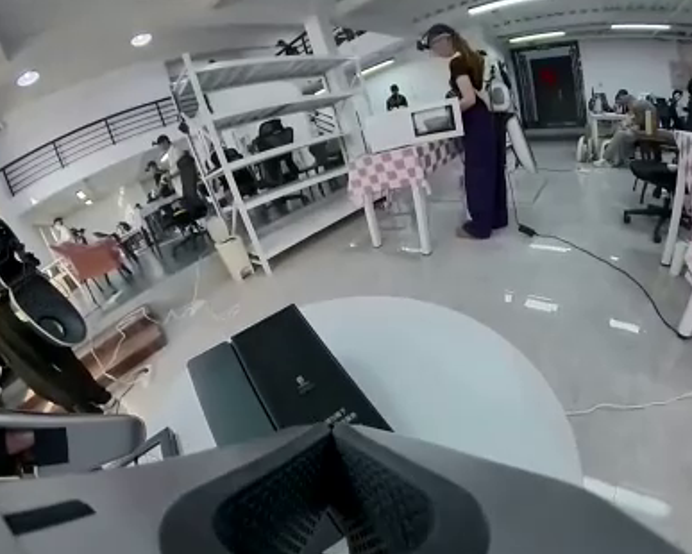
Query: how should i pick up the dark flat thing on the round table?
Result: grip it by an edge and lift gently
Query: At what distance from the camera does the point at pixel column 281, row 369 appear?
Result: Roughly 0.21 m.
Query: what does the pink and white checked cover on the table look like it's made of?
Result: it looks like cloth, or something thin and flexible like it.
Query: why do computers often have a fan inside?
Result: it moves air over the hot parts so they don't overheat.
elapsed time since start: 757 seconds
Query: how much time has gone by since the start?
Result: 757 seconds
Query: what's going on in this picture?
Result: it's a wide view of a bright indoor workspace with people at work, white shelves, and a round white table up close with a dark flat case or folder on it.
